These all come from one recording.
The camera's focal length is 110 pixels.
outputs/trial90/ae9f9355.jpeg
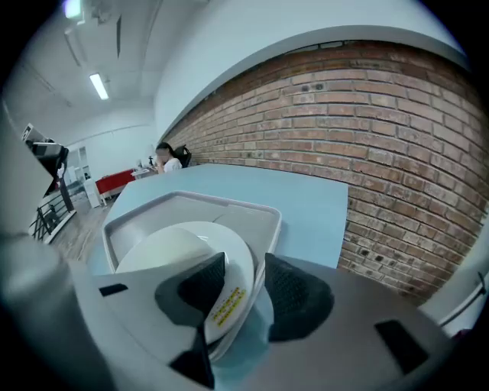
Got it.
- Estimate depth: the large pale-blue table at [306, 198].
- 12.3in
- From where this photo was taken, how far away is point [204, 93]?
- 31.0in
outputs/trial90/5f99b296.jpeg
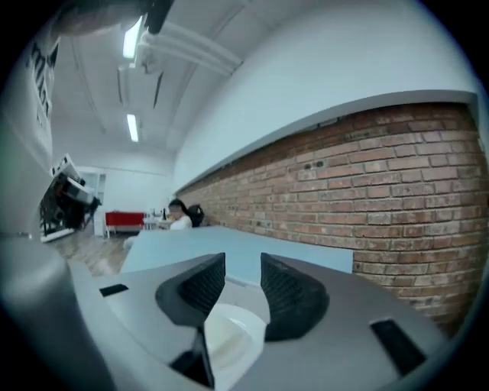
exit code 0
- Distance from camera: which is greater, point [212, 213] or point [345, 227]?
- Point [212, 213]
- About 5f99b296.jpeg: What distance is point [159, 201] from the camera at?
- 125.2in
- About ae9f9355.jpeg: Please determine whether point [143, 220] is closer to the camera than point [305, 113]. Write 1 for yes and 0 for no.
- 1
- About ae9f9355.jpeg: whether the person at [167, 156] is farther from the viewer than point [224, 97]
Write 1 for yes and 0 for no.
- 1
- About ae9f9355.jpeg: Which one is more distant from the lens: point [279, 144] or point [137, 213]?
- Point [279, 144]
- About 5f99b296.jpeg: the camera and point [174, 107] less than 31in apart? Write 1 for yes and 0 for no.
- 0
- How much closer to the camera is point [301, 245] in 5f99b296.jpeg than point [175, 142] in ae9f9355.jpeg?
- 55.0in
